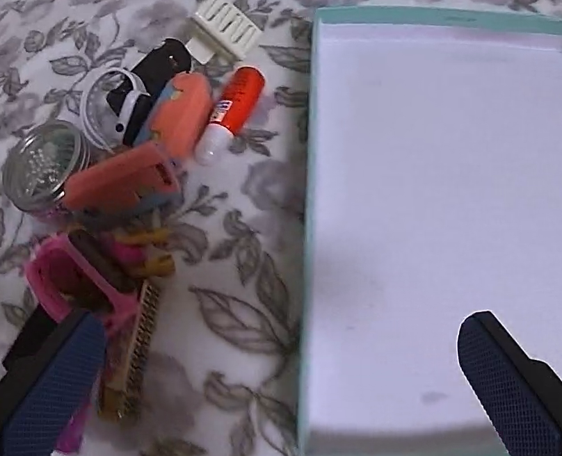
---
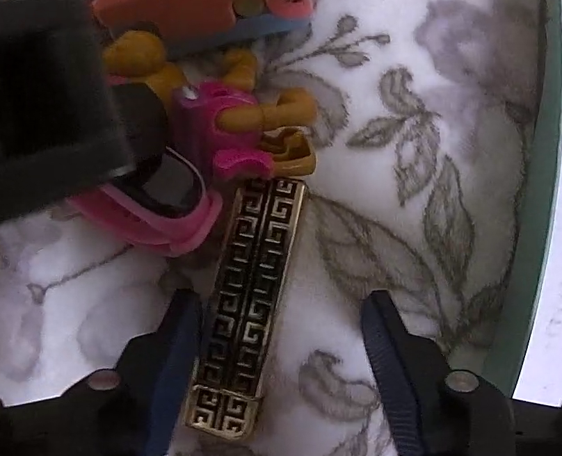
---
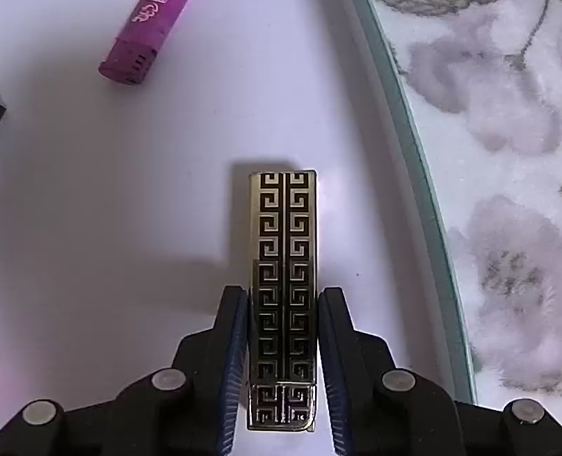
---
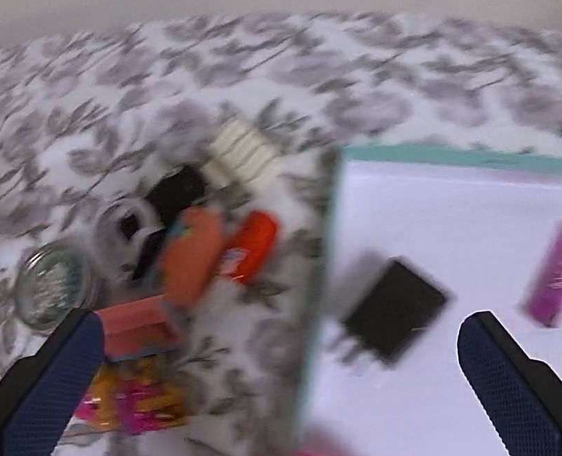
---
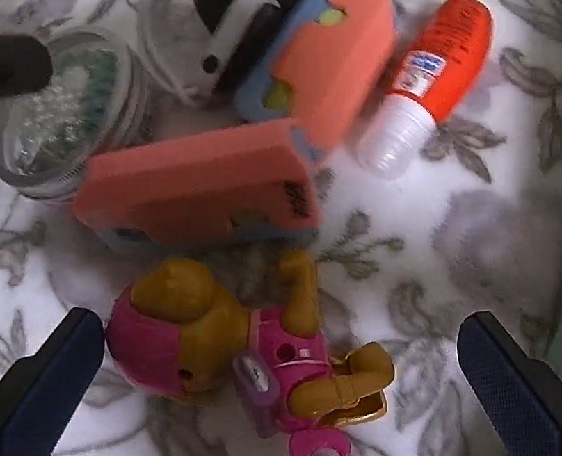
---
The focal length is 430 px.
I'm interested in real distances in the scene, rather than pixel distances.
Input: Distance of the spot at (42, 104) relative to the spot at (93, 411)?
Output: 11.7 centimeters.
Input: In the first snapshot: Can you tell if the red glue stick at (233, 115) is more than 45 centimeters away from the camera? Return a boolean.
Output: False
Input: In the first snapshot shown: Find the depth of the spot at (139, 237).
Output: 22.3 centimeters.
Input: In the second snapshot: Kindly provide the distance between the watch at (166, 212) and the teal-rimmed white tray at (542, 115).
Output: 11.4 centimeters.
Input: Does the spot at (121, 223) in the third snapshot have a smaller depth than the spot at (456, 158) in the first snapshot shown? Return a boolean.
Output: True
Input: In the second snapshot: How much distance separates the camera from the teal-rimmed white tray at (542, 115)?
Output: 11.1 centimeters.
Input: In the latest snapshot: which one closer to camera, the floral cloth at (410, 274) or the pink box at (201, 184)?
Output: The pink box.
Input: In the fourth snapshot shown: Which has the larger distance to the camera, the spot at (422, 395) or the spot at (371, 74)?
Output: The spot at (371, 74).
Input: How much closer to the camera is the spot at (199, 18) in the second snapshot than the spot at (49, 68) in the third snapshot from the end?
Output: 3.6 centimeters.
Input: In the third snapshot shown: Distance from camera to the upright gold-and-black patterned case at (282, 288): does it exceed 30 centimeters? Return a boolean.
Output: False
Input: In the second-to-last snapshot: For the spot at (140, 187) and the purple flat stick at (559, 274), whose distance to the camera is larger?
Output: The spot at (140, 187).
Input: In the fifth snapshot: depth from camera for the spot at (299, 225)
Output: 12.5 centimeters.
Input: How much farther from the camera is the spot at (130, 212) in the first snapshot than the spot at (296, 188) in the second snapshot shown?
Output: 12.6 centimeters.
